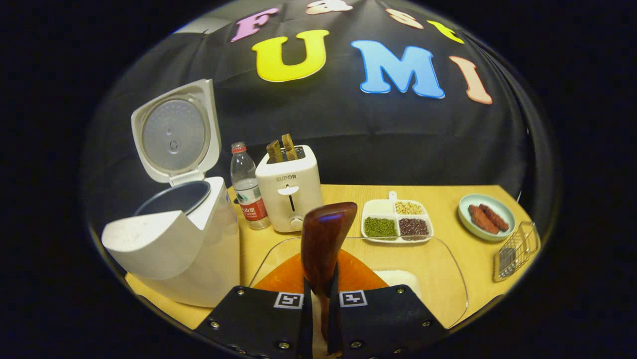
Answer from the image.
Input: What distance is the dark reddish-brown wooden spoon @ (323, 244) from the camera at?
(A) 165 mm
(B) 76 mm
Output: B
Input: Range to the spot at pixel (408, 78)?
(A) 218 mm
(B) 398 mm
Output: B
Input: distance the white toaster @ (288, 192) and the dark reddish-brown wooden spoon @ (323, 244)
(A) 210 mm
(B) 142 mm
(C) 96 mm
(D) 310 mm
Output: A
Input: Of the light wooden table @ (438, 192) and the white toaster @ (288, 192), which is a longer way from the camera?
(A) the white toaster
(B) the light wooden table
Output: B
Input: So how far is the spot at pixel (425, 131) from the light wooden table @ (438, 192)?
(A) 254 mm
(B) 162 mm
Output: A
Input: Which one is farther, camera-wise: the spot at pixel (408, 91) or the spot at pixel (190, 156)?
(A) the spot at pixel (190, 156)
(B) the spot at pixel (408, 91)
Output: B
